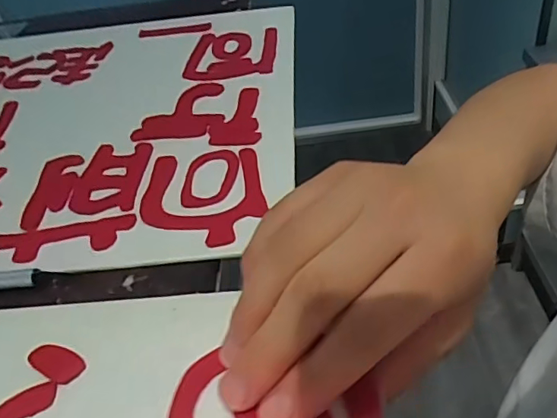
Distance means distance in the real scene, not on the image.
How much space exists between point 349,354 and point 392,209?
0.051 metres

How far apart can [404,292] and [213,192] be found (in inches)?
5.21

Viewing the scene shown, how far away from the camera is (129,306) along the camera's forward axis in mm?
221

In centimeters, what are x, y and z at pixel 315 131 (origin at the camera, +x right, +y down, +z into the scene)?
(16.9, -34.7, 230.2)

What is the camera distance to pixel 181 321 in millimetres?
209

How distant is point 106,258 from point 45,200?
0.198 feet

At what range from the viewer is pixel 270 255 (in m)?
0.179

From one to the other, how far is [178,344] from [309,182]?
81 millimetres

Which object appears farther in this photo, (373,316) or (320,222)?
(320,222)

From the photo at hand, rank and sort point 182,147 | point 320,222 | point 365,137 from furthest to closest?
1. point 365,137
2. point 182,147
3. point 320,222

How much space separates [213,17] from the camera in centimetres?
46.8

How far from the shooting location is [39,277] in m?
0.239

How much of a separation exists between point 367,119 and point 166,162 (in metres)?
2.077

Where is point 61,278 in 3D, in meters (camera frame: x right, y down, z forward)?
(-0.097, 0.031, 0.240)

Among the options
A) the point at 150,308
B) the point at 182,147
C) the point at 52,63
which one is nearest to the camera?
the point at 150,308

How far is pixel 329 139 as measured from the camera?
2331 millimetres

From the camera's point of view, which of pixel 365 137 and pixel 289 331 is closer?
pixel 289 331

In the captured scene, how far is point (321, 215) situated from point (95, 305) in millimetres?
107

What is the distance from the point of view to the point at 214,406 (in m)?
0.177

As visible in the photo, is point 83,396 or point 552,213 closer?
point 83,396

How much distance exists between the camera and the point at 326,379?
0.161 m

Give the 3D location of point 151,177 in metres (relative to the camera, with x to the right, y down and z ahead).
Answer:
(-0.067, -0.017, 0.280)

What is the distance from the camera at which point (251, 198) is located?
10.13 inches
